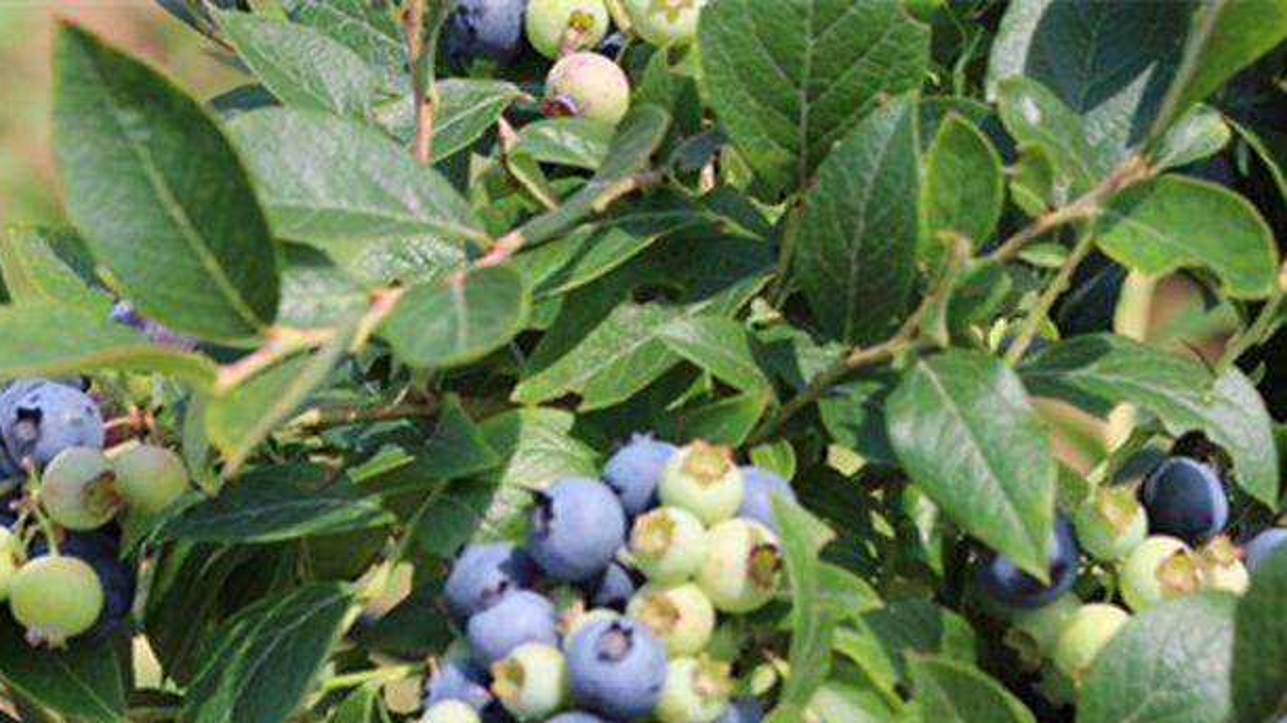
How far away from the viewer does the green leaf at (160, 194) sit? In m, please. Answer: 0.424m
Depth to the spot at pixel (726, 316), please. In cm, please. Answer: 48.7cm
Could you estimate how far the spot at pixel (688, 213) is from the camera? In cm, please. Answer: 49.1cm
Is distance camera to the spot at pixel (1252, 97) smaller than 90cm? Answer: Yes
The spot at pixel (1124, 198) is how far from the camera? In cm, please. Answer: 48.1cm
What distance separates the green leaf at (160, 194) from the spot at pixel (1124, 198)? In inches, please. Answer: 5.8in
